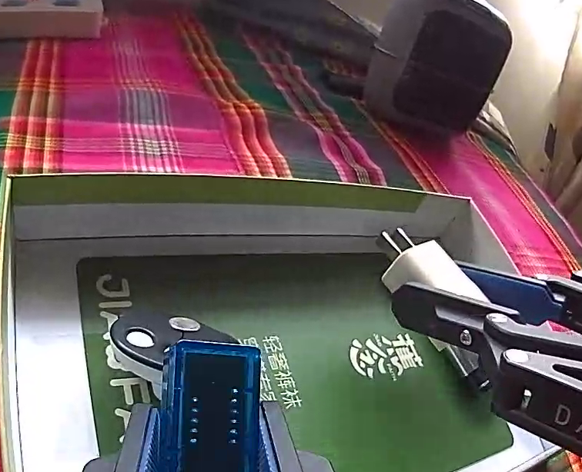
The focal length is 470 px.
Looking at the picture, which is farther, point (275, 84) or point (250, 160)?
point (275, 84)

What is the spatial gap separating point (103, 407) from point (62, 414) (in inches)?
0.56

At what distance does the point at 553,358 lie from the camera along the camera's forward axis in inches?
4.72

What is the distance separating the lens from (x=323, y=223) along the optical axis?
0.235 meters

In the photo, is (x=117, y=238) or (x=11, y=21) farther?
(x=11, y=21)

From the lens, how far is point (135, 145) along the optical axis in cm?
24.7

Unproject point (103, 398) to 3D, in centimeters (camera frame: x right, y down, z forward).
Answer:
(-6.2, 5.4, 14.2)

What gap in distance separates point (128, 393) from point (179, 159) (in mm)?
143

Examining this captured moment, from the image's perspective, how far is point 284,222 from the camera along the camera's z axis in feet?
0.734

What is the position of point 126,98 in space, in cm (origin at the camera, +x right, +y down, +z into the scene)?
(-9.9, -8.9, 27.6)

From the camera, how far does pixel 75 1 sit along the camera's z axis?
31.7 centimetres

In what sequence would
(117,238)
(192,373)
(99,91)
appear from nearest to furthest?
(192,373)
(117,238)
(99,91)

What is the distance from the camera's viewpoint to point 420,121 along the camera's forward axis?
395 mm

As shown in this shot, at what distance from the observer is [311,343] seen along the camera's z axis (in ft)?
0.636

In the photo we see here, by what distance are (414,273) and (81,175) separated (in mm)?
136

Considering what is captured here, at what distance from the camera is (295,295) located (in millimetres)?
209

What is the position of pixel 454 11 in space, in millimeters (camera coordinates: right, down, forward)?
(135, -177, 331)

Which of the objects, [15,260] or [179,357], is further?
[15,260]

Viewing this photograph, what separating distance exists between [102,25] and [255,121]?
178 millimetres

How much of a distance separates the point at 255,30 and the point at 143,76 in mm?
191

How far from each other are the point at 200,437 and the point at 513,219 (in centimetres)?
35.0

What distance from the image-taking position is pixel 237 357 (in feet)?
0.365

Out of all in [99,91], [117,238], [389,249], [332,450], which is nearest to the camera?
[332,450]
